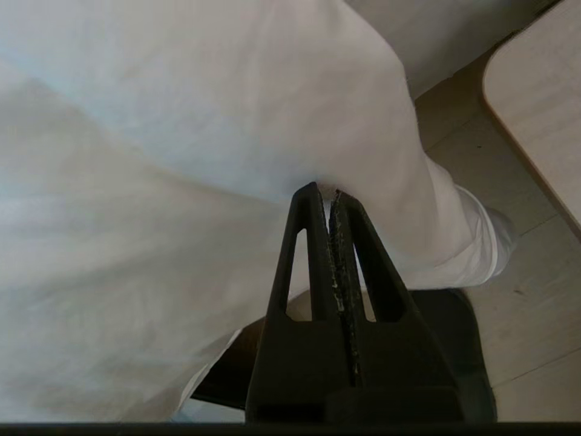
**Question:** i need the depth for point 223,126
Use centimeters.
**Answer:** Around 11.7 centimetres.

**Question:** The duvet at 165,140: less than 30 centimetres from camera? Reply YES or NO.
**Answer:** YES.

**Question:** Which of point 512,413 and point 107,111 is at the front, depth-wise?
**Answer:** Point 107,111.

